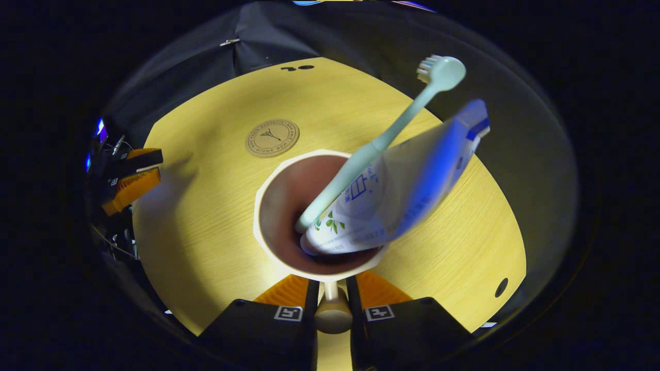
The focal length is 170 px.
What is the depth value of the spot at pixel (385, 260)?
180mm
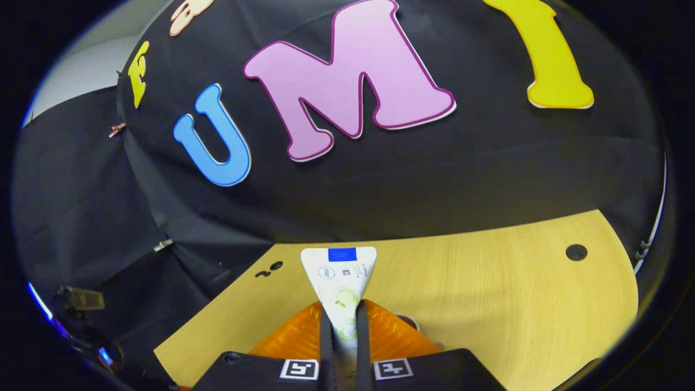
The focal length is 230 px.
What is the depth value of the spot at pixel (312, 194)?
570mm
